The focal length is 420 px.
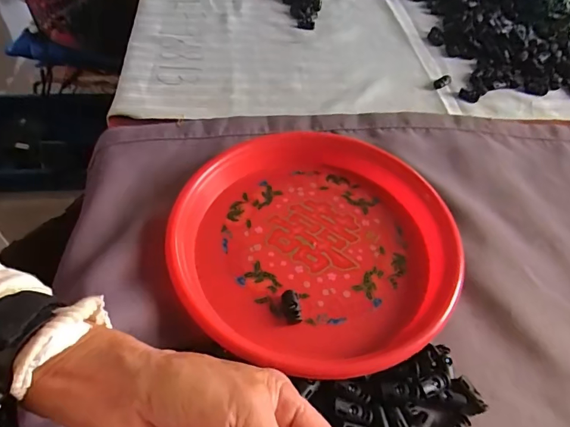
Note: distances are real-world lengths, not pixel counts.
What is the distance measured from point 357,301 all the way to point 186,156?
246 millimetres

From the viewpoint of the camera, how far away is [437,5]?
0.72m

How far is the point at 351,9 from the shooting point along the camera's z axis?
2.300 feet

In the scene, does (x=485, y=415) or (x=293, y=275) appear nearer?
(x=485, y=415)

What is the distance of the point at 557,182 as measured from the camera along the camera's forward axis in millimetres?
474

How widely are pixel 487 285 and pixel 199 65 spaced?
0.46 metres

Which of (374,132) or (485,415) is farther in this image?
(374,132)

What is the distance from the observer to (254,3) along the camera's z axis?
70.9 cm

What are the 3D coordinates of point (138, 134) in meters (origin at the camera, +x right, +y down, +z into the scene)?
(-0.166, -0.090, 0.479)

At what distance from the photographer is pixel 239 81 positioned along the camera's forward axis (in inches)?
22.23

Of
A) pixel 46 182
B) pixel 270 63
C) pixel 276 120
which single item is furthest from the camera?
pixel 46 182

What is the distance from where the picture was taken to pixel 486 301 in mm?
371

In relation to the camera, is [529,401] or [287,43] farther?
[287,43]

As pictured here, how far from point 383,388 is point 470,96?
429mm

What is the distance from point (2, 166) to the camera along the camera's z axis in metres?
0.78

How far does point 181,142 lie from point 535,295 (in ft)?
1.27

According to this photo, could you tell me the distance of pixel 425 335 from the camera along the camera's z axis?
32.4 centimetres

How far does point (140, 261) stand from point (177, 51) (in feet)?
1.20

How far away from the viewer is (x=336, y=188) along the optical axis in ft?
1.47

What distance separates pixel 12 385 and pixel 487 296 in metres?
0.35

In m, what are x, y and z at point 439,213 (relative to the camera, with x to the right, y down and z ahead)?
(0.139, 0.000, 0.381)

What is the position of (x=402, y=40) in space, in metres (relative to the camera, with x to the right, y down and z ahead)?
(0.182, -0.267, 0.652)

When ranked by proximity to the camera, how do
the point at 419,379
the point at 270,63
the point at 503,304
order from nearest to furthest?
the point at 419,379, the point at 503,304, the point at 270,63
